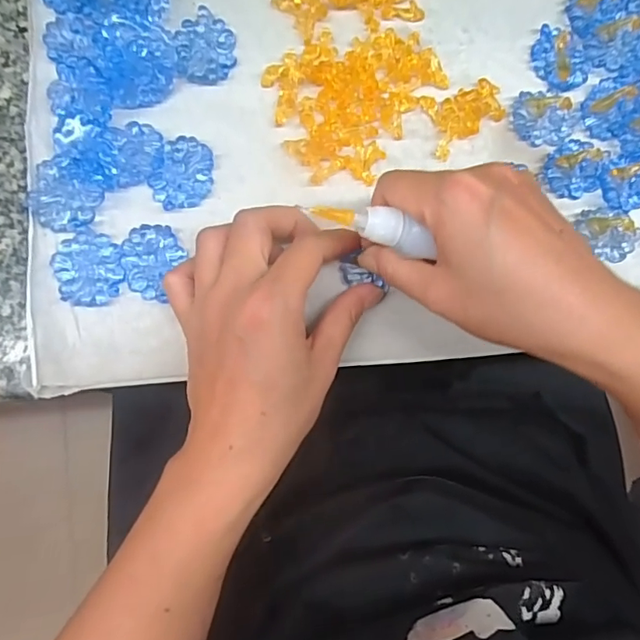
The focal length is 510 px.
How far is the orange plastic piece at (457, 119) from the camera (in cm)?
27.3
